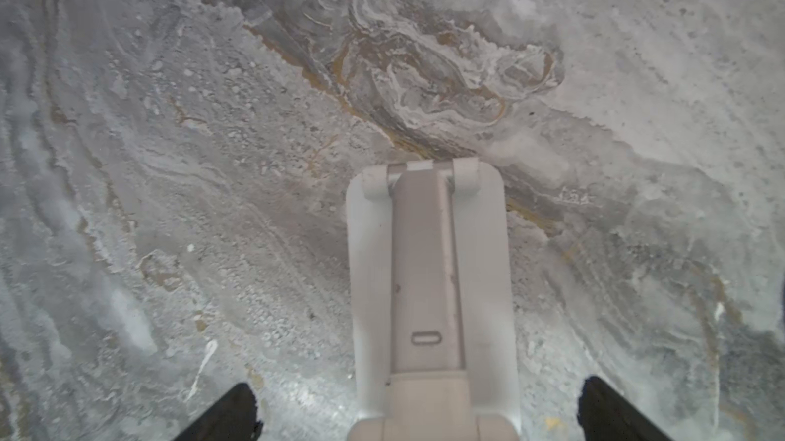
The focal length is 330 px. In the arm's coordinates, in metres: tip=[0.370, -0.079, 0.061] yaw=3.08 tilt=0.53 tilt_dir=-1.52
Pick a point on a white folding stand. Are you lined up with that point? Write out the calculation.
White folding stand: at (429, 272)
Spot straight below the gripper: (413, 402)
Error right in the image: about 0.005 m
Error up in the image: about 0.032 m
Image right, in the arm's axes = (cos(yaw), sin(yaw)) = (cos(3.08), sin(3.08)) = (-0.998, 0.062)
Image up, in the arm's axes = (-sin(yaw), cos(yaw)) = (-0.062, -0.998)
Move = error right * image right + error up * image up = 0.005 * (-0.998, 0.062) + 0.032 * (-0.062, -0.998) = (-0.007, -0.032) m
Target = tip + move = (0.370, -0.079) + (-0.007, -0.032) = (0.363, -0.111) m
Distance to move = sqrt((-0.007)^2 + (-0.032)^2) = 0.033 m
Lined up (within 0.02 m)? 0.033 >= 0.02, so no
